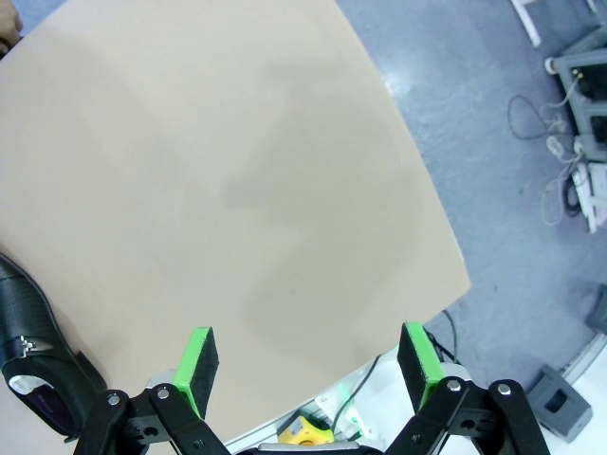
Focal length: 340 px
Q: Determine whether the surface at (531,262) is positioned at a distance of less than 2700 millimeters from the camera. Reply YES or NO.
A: YES
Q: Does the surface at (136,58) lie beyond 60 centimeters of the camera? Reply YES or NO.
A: NO
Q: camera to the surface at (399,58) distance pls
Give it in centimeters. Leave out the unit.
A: 123.8
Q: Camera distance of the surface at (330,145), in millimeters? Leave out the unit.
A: 367
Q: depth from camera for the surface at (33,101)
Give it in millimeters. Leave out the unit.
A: 282
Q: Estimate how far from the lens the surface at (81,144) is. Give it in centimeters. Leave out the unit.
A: 30.9
